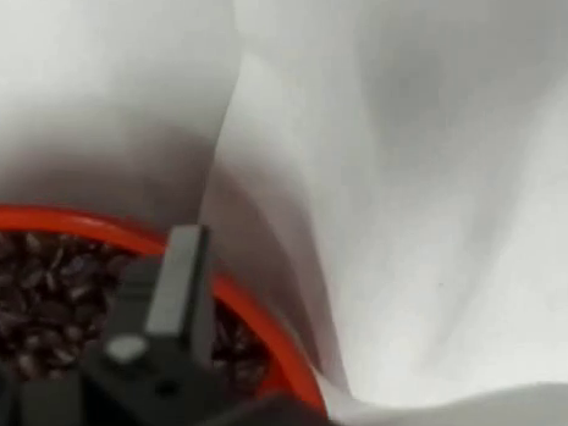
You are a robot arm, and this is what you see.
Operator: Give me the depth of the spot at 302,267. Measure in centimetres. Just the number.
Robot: 29.9
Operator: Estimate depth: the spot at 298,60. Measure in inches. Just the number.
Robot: 10.4
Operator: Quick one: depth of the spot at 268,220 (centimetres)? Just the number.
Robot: 29.5
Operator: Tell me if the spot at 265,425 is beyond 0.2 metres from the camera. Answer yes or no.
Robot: no
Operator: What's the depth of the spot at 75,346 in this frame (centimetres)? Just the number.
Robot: 28.9
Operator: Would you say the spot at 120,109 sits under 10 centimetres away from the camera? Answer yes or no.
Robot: no
